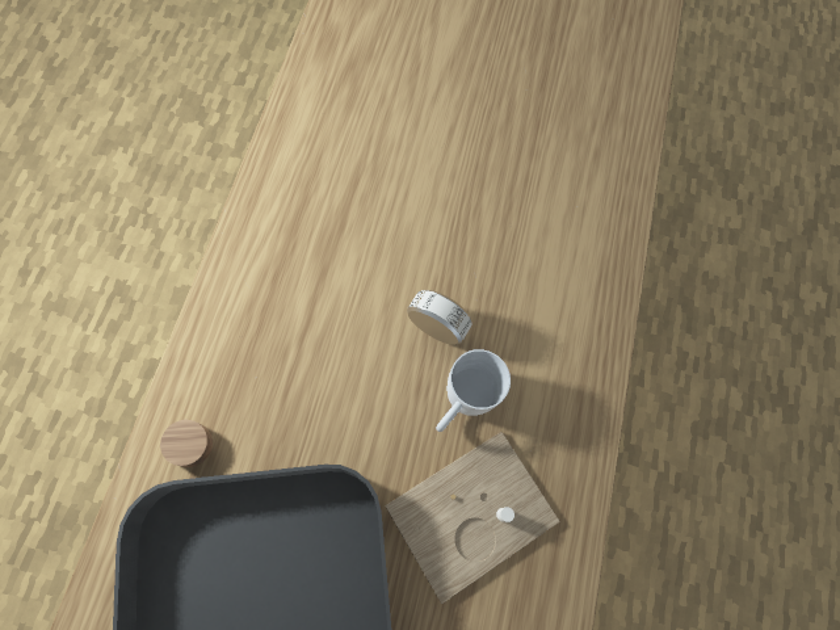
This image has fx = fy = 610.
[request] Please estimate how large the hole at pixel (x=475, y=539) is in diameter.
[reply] 0.052 meters
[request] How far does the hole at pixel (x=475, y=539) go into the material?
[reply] 0.005 meters
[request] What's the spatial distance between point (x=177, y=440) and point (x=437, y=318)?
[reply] 0.359 meters
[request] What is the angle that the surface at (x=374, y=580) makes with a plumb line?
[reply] 90 deg
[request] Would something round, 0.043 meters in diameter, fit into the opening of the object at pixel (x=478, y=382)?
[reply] Yes
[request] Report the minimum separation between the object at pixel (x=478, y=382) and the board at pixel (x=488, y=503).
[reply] 0.032 meters
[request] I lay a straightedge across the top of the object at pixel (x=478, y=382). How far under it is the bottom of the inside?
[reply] 0.077 meters
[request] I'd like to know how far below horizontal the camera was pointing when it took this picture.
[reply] 71 deg
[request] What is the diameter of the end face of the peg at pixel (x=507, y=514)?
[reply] 0.017 meters
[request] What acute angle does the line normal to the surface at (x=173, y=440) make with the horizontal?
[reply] 90 deg
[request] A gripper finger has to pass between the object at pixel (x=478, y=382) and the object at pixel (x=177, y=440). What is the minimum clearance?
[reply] 0.287 meters
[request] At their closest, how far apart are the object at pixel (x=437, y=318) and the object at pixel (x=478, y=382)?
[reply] 0.024 meters
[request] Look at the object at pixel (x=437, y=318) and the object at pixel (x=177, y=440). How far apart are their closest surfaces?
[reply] 0.298 meters
